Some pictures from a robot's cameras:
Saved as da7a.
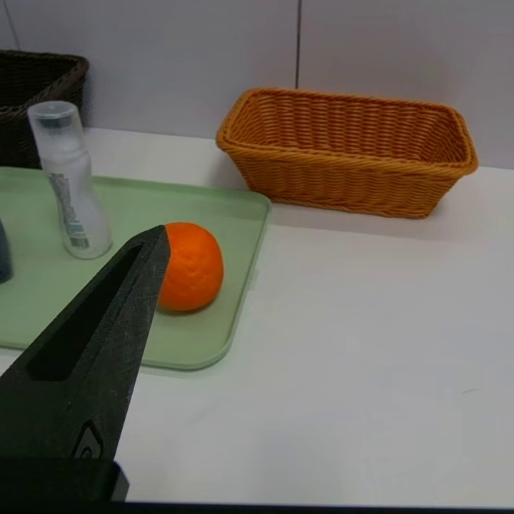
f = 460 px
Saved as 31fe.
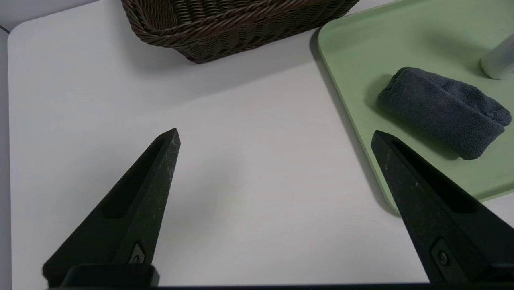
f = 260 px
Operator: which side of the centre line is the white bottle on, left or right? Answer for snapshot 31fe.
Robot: right
